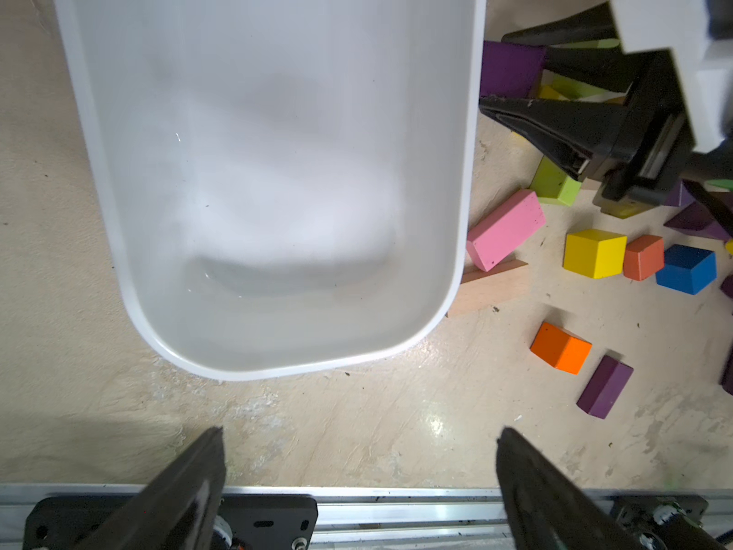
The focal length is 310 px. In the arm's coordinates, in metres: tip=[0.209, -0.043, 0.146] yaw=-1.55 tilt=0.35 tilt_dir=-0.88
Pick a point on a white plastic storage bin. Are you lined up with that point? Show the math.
White plastic storage bin: pixel (277, 124)
Going straight down, the gripper lands at: (311, 295)
Error right in the image ≈ -0.016 m
Error up in the image ≈ 0.103 m
Image right, in the arm's axes = (cos(yaw), sin(yaw)) = (cos(-1.55), sin(-1.55)) = (0.021, -1.000)
Image up, in the arm's axes = (-sin(yaw), cos(yaw)) = (1.000, 0.021)
Move = error right · image right + error up · image up = -0.016 · (0.021, -1.000) + 0.103 · (1.000, 0.021) = (0.103, 0.018) m
New position = tip + move = (0.209, -0.043) + (0.103, 0.018) = (0.312, -0.025) m
Length of the move = √(0.103² + 0.018²) = 0.105 m
Lined up (within 0.02 m)? 0.105 ≥ 0.02, so no
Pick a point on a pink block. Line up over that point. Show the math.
Pink block: pixel (512, 222)
Going straight down, the gripper lands at: (311, 295)
Error right in the image ≈ 0.149 m
Error up in the image ≈ 0.045 m
Image right, in the arm's axes = (cos(yaw), sin(yaw)) = (cos(-1.55), sin(-1.55)) = (0.021, -1.000)
Image up, in the arm's axes = (-sin(yaw), cos(yaw)) = (1.000, 0.021)
Move = error right · image right + error up · image up = 0.149 · (0.021, -1.000) + 0.045 · (1.000, 0.021) = (0.048, -0.148) m
New position = tip + move = (0.209, -0.043) + (0.048, -0.148) = (0.257, -0.191) m
Length of the move = √(0.048² + (-0.148)²) = 0.156 m
Lined up to begin with (within 0.02 m)? 0.156 ≥ 0.02, so no
